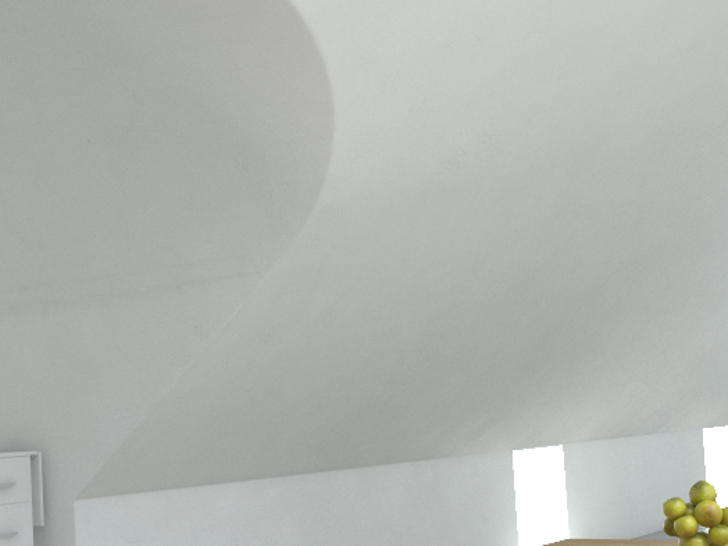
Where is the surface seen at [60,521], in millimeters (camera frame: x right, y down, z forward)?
(-1477, 1209, 5910)

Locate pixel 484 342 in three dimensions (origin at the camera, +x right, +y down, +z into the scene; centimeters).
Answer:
(71, 41, 730)

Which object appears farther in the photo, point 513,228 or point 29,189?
point 513,228

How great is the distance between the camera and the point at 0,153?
17.1 feet

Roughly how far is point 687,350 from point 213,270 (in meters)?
5.68

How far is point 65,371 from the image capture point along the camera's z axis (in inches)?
234

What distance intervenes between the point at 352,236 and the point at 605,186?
1752 millimetres

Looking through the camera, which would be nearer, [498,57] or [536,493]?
[498,57]

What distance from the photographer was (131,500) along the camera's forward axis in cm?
617

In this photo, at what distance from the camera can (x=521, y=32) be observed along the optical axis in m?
4.90

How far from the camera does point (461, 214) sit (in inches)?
230

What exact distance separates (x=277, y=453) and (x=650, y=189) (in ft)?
8.35

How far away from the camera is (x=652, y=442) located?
38.1 ft

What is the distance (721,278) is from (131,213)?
511 cm

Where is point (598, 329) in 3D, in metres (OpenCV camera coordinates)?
(1.57, 0.39, 8.31)

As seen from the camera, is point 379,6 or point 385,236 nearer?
point 379,6

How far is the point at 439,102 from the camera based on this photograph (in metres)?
4.95

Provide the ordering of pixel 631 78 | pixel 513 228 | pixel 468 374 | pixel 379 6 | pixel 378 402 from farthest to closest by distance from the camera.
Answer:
pixel 468 374
pixel 378 402
pixel 513 228
pixel 631 78
pixel 379 6

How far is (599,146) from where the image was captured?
20.0 feet

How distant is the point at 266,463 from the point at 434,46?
3044 millimetres

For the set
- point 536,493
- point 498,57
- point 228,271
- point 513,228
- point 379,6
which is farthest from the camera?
point 536,493

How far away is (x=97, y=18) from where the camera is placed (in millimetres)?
4332

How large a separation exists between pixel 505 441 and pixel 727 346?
104 inches
